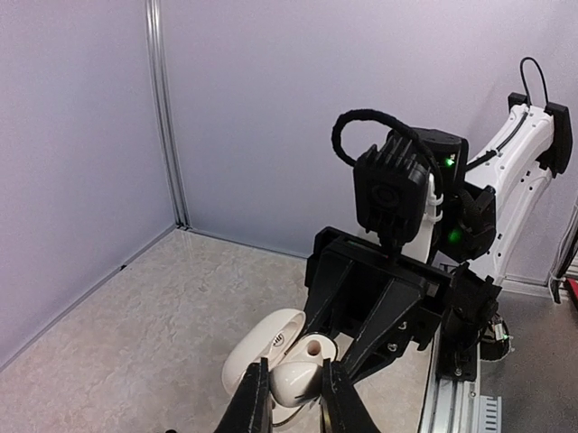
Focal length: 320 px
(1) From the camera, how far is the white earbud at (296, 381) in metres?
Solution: 0.085
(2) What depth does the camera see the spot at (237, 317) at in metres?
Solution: 0.578
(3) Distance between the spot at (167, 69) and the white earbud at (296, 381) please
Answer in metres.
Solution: 0.847
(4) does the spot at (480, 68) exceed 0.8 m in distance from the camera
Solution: No.
